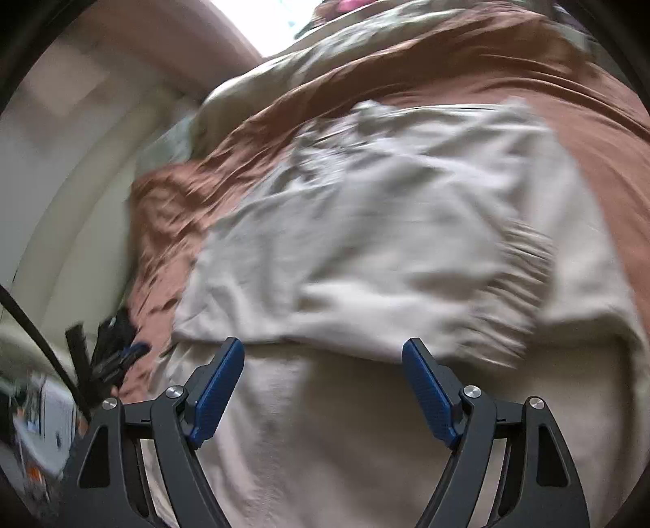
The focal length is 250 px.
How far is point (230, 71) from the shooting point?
104.0 cm

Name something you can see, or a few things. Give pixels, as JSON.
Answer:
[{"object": "jacket", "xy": [366, 244]}]

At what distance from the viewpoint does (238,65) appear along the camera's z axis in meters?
1.005
